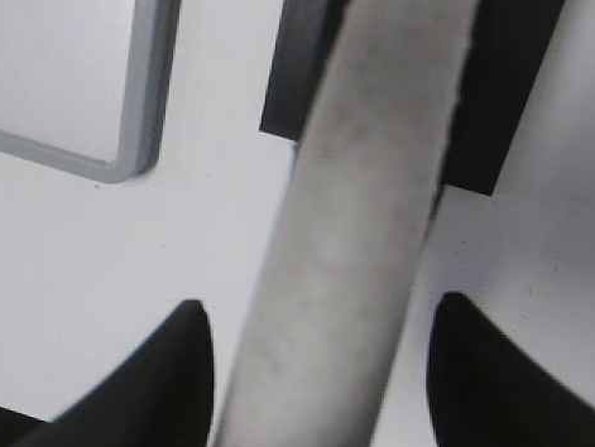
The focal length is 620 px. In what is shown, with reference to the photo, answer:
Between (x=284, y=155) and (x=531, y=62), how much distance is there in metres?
0.08

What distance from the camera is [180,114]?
0.21 m

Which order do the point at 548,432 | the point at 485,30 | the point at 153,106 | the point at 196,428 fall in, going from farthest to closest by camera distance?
the point at 153,106 → the point at 485,30 → the point at 196,428 → the point at 548,432

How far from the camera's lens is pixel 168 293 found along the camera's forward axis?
0.809 ft

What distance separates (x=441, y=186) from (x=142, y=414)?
0.484 feet

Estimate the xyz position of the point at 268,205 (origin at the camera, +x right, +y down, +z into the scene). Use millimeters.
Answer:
(-10, -7, 222)

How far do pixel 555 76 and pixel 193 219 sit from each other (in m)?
0.13

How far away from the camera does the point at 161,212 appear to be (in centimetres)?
23.2

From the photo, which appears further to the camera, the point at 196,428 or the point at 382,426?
the point at 382,426

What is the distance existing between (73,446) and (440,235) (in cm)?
16.0

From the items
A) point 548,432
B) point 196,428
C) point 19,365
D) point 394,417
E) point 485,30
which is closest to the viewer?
point 548,432

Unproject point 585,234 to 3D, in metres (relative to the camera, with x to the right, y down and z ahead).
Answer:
(0.096, 0.004, 0.203)

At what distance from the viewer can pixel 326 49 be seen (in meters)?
0.19

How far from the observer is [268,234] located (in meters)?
0.23

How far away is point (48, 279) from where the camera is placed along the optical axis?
25.5cm

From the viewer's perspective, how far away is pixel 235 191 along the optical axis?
22.2 cm

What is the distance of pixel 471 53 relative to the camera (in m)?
0.18

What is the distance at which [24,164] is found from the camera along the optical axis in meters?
0.23

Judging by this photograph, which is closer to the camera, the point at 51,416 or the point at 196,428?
the point at 196,428

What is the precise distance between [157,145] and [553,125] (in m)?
0.13

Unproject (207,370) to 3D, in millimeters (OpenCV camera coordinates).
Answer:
(-16, 27, 115)

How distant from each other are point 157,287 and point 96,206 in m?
0.04

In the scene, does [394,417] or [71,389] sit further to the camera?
[71,389]
